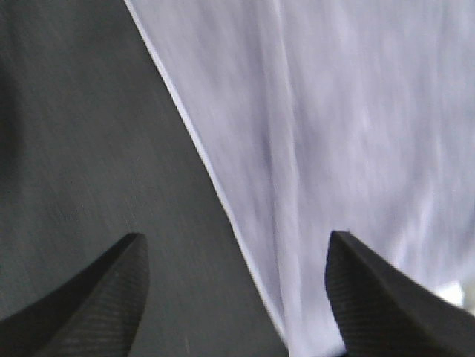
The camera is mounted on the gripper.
Q1. Still short of the towel located at (x=341, y=111) after the jaws advance 25 cm straight ahead?
A1. No.

Q2. To center the towel located at (x=341, y=111) on the gripper's axis, what sideways and vertical motion is required? Give it in cm.
A2. 8.9 cm right and 0.5 cm up.

